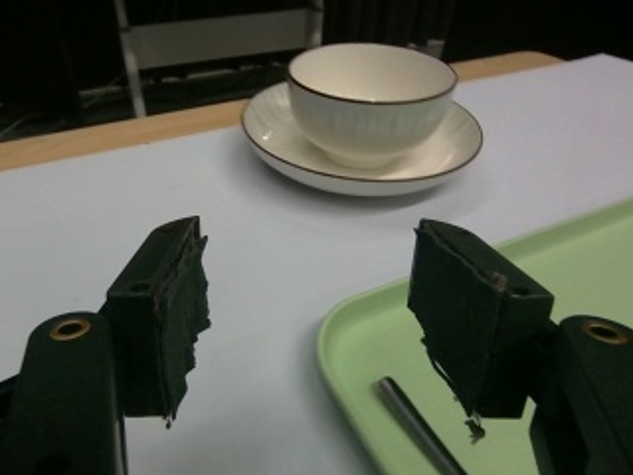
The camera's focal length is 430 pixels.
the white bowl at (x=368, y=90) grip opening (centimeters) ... 10.1
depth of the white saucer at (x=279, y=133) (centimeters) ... 35.1
